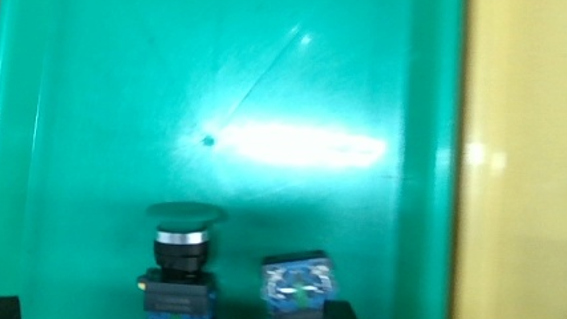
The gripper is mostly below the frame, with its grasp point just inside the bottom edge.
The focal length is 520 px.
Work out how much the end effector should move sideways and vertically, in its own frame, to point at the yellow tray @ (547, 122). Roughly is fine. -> 187 mm to the right; 49 mm up.
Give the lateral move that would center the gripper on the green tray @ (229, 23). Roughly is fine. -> 23 mm to the right.
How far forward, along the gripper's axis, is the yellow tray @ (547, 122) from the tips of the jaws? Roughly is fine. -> 106 mm.
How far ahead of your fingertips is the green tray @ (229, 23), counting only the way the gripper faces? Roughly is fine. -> 146 mm.
